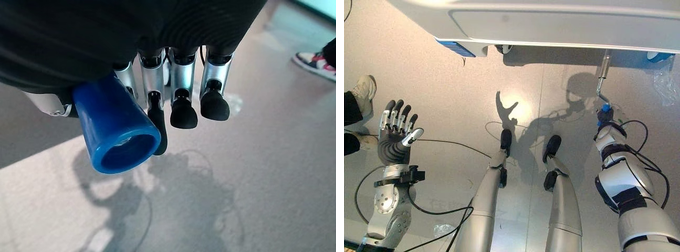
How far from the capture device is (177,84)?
0.139 metres

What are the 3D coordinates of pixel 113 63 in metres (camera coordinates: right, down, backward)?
(-0.020, -0.030, -0.071)

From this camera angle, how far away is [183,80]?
13.5 cm

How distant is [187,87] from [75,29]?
4.00 inches

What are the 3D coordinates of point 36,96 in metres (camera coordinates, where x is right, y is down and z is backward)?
(-0.060, -0.018, -0.080)

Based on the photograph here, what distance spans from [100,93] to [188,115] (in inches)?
2.79

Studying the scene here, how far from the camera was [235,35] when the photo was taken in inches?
3.04

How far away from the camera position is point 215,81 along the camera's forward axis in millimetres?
131

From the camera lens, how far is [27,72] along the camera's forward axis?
0.059 metres

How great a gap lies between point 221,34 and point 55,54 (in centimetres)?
6.8

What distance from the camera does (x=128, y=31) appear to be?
58mm

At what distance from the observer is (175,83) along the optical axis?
13.9cm

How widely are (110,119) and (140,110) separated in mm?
17

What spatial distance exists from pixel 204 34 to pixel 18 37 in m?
0.068

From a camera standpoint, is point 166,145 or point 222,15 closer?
point 222,15

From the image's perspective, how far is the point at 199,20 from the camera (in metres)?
0.067

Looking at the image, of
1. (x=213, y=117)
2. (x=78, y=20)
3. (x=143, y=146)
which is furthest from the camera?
(x=213, y=117)

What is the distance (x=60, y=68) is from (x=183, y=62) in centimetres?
8.7

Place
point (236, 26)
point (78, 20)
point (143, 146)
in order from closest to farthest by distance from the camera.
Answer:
1. point (78, 20)
2. point (236, 26)
3. point (143, 146)

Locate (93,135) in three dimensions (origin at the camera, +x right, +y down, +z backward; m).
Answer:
(-0.031, 0.001, -0.077)

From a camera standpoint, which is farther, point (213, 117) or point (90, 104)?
point (213, 117)

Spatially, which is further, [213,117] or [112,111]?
[213,117]

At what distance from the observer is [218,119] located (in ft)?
0.415
